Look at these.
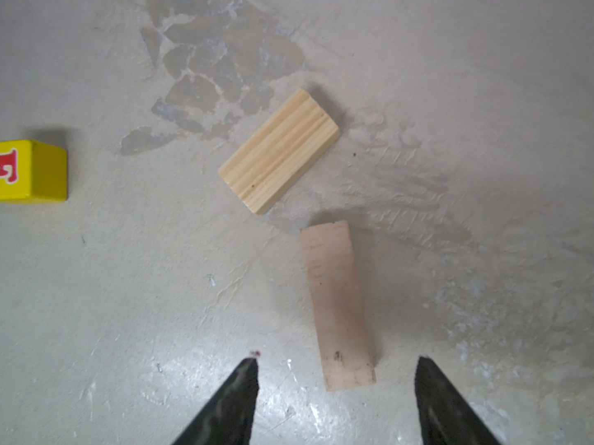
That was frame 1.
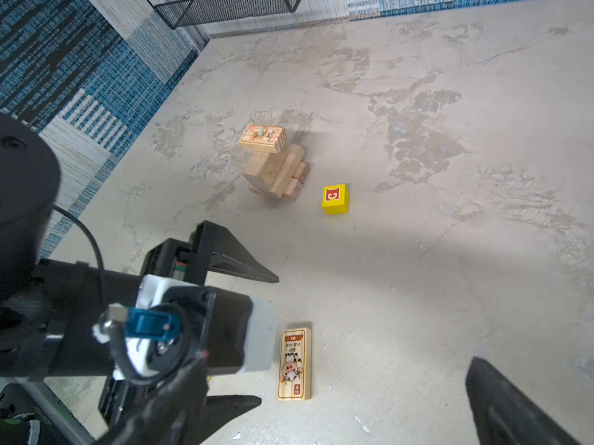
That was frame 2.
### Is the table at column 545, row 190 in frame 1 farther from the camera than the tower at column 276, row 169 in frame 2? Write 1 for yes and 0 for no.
0

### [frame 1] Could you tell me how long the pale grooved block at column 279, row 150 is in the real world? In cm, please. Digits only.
6.0

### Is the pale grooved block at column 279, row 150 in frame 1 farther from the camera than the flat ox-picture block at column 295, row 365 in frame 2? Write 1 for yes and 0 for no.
0

